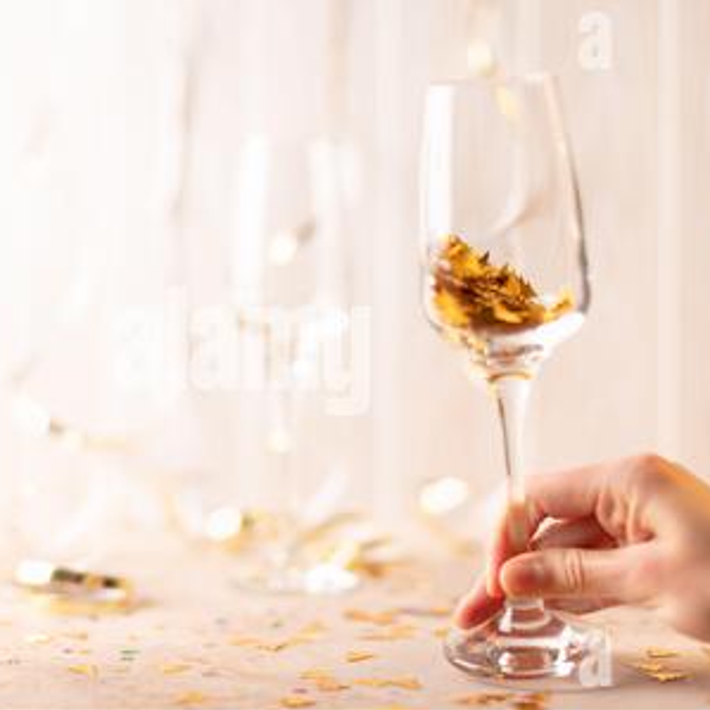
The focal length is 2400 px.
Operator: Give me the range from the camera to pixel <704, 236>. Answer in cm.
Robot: The camera is 117 cm from pixel <704, 236>.
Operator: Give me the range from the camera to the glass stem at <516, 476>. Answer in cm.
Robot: The camera is 87 cm from the glass stem at <516, 476>.
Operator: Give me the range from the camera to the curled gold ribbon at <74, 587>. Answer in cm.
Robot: The camera is 103 cm from the curled gold ribbon at <74, 587>.
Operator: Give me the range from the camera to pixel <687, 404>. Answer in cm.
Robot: The camera is 118 cm from pixel <687, 404>.
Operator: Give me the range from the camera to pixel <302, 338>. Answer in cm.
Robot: The camera is 109 cm from pixel <302, 338>.
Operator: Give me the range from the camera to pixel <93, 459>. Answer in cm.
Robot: The camera is 126 cm from pixel <93, 459>.
